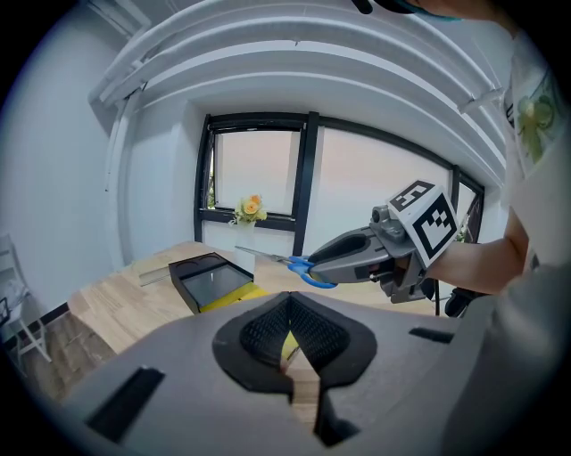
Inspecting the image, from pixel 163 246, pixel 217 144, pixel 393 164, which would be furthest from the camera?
pixel 217 144

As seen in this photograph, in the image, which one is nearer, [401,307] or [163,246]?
[401,307]

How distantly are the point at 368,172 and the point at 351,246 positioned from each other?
3.612ft

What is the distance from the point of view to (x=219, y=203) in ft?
3.954

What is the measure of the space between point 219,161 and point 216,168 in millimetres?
76

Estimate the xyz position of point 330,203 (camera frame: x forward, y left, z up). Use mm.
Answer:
(1048, -353, 197)

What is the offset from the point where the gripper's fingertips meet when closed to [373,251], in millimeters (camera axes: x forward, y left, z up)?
(35, -96, 25)

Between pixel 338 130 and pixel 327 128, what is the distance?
0.302ft

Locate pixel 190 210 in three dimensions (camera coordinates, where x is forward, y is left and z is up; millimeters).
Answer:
(1010, 826, 148)

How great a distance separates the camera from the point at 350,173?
1000 millimetres

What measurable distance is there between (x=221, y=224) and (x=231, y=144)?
2.442ft

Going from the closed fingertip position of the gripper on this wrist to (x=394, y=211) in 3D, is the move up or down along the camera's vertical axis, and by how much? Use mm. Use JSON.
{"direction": "up", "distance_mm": 73}

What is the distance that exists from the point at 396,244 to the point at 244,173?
3.998ft

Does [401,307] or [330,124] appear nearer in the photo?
[401,307]

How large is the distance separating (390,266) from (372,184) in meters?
1.117

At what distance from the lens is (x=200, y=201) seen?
1074mm

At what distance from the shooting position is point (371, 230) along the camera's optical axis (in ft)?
0.616

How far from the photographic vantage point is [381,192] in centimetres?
100.4

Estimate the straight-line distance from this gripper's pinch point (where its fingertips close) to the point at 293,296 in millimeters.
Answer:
12

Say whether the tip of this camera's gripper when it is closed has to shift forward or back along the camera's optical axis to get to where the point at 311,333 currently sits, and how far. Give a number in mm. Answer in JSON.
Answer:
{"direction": "back", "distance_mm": 33}

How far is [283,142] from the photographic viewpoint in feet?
3.337

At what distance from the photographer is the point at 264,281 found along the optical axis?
0.531 m

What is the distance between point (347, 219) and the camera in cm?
106.0

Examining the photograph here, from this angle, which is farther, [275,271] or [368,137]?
[368,137]

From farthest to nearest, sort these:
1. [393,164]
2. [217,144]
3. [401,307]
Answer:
[217,144]
[393,164]
[401,307]

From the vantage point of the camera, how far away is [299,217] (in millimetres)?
1014

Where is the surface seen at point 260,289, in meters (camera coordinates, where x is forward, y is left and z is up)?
(0.424, 0.090, -0.209)
